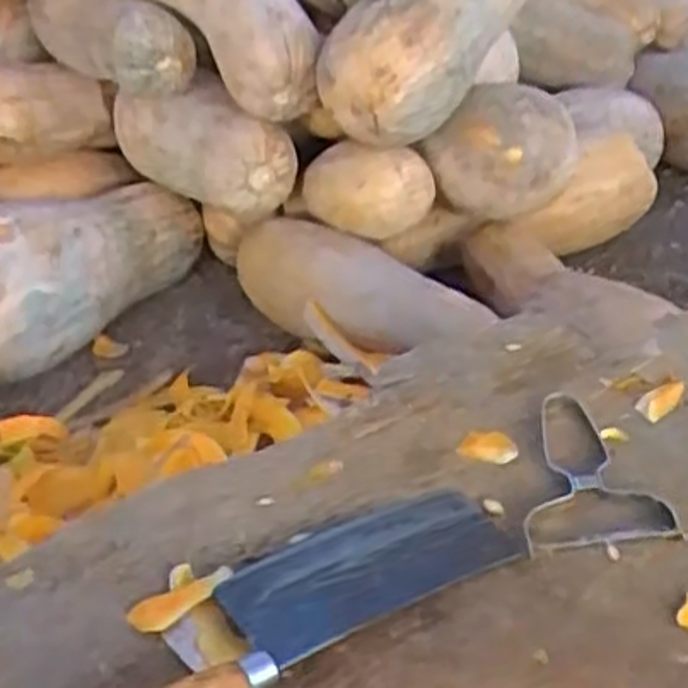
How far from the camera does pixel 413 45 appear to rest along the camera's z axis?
115.8 cm

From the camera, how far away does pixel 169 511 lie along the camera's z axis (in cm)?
68.5

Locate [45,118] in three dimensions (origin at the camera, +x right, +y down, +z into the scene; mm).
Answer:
(-360, -270, 1290)

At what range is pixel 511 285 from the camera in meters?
1.27

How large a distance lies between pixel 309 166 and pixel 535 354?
600 millimetres

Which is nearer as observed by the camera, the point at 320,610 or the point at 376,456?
the point at 320,610

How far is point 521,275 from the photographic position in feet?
4.10

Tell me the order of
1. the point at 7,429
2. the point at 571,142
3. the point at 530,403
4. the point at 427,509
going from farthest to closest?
the point at 571,142, the point at 7,429, the point at 530,403, the point at 427,509

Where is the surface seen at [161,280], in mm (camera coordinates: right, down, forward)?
(-246, -84, 1415)

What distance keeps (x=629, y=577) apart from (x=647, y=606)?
0.02 metres

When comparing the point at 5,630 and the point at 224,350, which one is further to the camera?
the point at 224,350

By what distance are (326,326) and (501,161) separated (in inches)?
11.63

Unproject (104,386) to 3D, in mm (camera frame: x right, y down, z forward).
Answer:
(-294, 54, 1287)

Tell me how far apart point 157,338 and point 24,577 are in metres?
0.77

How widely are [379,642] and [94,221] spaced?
88.4cm

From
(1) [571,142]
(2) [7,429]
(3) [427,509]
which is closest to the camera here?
(3) [427,509]

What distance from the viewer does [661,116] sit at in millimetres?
1619

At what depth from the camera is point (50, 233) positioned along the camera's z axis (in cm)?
120.1

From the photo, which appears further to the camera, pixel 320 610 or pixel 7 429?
pixel 7 429

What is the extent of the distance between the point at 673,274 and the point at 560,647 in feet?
3.20

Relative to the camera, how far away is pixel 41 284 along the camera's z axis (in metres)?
1.18

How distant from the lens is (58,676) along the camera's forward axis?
57.1 centimetres

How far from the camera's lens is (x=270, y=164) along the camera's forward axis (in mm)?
1245
